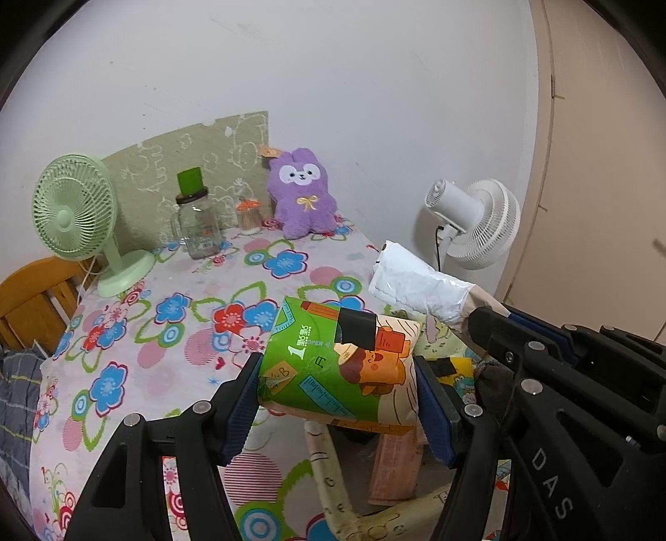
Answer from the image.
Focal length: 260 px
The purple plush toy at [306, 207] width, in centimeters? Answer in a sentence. A grasp on the purple plush toy at [306, 207] requires a jaw opening of about 11.8 cm.
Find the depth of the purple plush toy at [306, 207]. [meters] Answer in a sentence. The z-distance from the camera to the purple plush toy at [306, 207] is 0.508 m.
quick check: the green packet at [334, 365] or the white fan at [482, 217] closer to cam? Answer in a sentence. Of the green packet at [334, 365] and the white fan at [482, 217], the shallower in depth is the green packet.
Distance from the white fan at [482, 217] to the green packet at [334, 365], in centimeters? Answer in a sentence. The distance from the green packet at [334, 365] to the white fan at [482, 217] is 68.6 cm.
